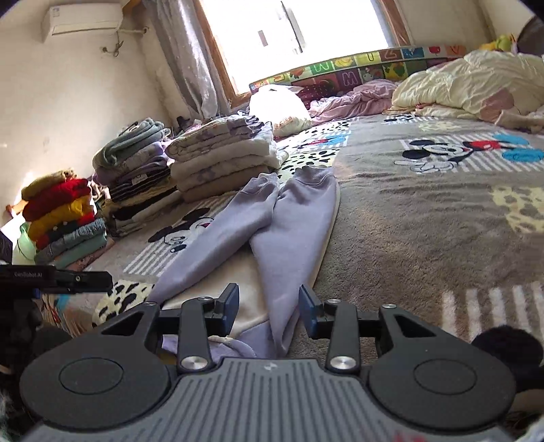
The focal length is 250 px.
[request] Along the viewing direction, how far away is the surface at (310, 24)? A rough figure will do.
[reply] 58 inches
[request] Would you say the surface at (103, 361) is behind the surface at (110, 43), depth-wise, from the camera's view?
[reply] no
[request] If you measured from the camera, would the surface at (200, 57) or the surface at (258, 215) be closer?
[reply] the surface at (258, 215)
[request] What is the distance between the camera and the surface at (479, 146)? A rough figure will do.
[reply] 16 inches
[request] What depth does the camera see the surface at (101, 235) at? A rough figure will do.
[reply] 22 inches
